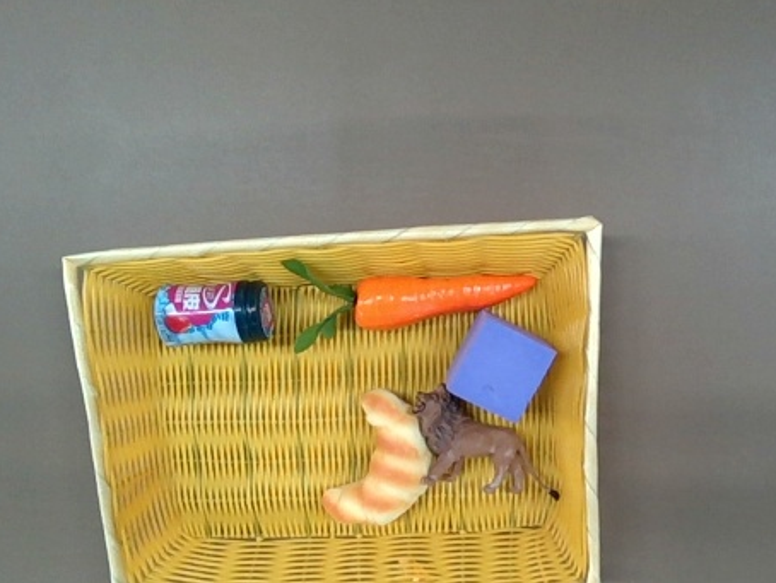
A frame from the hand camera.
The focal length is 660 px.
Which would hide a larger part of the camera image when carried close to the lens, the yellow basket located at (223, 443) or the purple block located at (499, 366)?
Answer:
The yellow basket
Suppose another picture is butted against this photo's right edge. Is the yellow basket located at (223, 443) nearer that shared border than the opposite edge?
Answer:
No
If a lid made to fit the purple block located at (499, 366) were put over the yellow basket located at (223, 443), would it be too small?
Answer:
Yes
